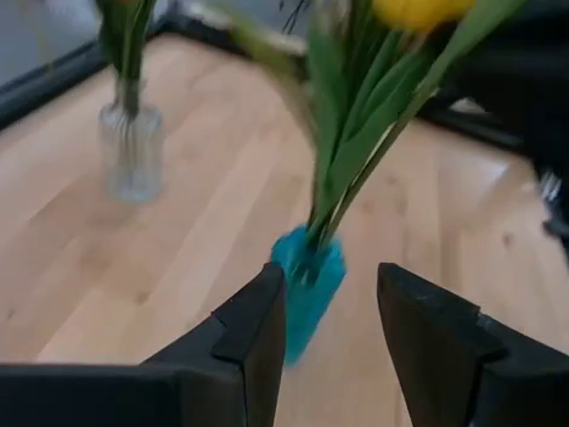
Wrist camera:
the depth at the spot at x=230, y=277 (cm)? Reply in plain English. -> Looking through the camera, the spot at x=230, y=277 is about 39.0 centimeters away.
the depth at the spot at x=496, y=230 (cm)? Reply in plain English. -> Looking through the camera, the spot at x=496, y=230 is about 54.4 centimeters away.
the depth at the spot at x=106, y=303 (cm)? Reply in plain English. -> Looking through the camera, the spot at x=106, y=303 is about 34.3 centimeters away.
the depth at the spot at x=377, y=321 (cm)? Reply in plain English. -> Looking through the camera, the spot at x=377, y=321 is about 39.1 centimeters away.
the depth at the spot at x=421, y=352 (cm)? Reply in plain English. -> Looking through the camera, the spot at x=421, y=352 is about 7.7 centimeters away.
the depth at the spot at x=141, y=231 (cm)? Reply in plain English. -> Looking through the camera, the spot at x=141, y=231 is about 40.8 centimeters away.
